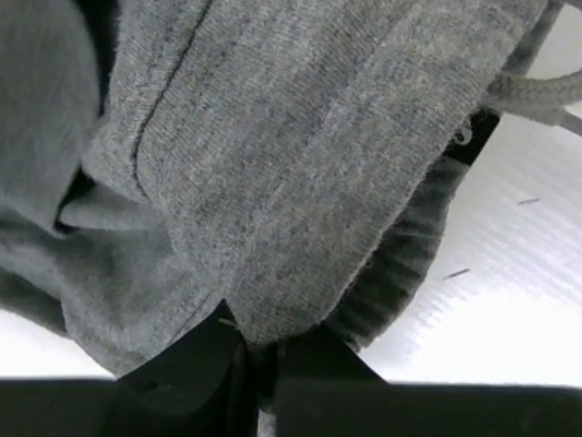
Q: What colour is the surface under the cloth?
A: The surface is white.
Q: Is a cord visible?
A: Yes, a cord is visible at the upper right.
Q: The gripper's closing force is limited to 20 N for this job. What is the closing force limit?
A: 20 N
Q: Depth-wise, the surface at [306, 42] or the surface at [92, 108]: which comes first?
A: surface at [306, 42]
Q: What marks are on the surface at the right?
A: Short dark dashes
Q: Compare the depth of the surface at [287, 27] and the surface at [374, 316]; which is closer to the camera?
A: surface at [287, 27]
